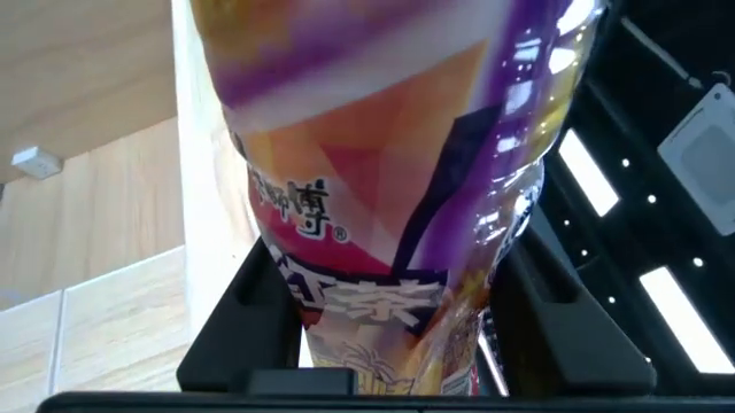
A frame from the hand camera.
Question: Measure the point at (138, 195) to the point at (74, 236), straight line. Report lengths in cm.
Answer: about 22.1 cm

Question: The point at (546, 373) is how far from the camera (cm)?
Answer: about 7.0 cm

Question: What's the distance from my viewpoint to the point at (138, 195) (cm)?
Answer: about 111.6 cm

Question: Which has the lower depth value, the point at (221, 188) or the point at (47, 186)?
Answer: the point at (221, 188)

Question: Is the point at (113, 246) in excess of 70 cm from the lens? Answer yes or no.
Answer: yes

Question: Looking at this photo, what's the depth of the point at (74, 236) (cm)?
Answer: about 110.7 cm

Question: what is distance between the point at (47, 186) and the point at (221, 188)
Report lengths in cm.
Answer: about 118.7 cm

